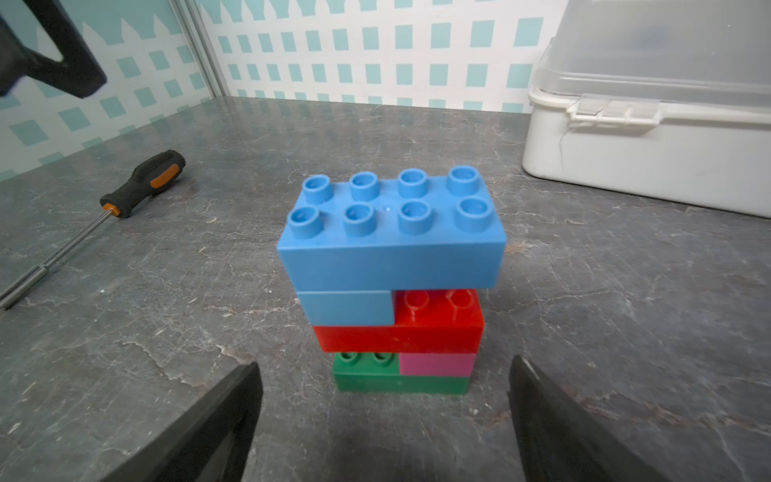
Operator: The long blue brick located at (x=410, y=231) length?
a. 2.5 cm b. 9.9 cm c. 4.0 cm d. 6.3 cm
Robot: d
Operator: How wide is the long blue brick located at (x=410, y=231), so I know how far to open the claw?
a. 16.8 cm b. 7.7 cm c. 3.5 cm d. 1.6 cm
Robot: c
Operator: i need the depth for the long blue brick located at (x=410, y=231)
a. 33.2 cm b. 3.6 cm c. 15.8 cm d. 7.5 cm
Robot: d
